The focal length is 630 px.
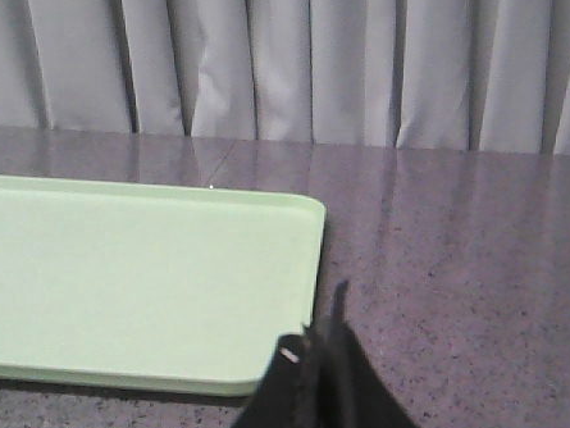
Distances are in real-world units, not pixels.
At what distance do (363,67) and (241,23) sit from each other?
0.15 metres

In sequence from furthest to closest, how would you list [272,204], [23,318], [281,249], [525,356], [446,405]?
[272,204] > [281,249] > [23,318] > [525,356] > [446,405]

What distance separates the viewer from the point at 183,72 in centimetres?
78.0

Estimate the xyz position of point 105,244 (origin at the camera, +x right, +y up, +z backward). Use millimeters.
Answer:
(-124, -21, -444)

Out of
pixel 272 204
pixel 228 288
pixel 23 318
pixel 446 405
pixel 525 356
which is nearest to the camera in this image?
pixel 446 405

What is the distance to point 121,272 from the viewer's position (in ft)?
1.32

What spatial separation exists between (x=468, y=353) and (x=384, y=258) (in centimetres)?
12.1

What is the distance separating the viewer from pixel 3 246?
0.43m

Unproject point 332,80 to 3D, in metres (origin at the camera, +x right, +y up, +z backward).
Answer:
(0.055, 0.156, -0.734)

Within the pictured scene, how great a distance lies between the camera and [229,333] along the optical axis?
337 millimetres

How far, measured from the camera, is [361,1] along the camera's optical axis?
70.2 centimetres

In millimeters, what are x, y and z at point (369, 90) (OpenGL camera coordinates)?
(99, 145, -734)

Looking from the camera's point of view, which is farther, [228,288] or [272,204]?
[272,204]

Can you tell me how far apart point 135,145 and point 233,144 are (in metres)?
0.11

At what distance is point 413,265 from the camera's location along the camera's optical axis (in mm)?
428

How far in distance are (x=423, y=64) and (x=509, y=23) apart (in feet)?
0.32

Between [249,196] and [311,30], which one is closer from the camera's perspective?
[249,196]

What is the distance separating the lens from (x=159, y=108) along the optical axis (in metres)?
0.78

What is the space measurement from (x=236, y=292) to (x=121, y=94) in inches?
18.74

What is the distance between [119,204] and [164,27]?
31.7 centimetres

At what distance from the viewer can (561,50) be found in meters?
0.69

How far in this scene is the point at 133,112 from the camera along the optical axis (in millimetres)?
800

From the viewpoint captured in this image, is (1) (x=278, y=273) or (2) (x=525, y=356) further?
(1) (x=278, y=273)
